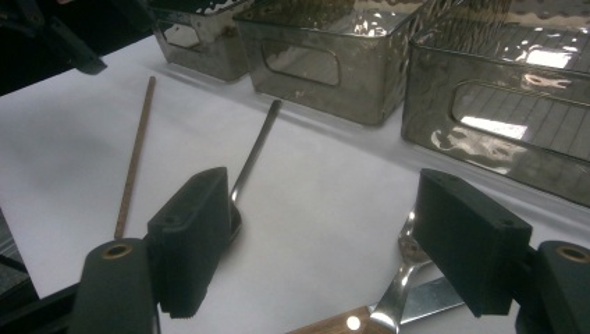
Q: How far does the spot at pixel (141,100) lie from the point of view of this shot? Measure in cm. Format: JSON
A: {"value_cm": 35.1}
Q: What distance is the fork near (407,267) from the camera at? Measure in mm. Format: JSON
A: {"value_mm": 162}
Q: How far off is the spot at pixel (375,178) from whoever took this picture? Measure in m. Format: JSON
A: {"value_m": 0.215}
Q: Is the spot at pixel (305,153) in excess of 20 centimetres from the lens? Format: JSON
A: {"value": true}
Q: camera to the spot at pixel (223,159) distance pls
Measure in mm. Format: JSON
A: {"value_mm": 255}
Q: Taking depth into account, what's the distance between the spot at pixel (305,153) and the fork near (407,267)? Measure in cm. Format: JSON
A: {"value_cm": 11.7}
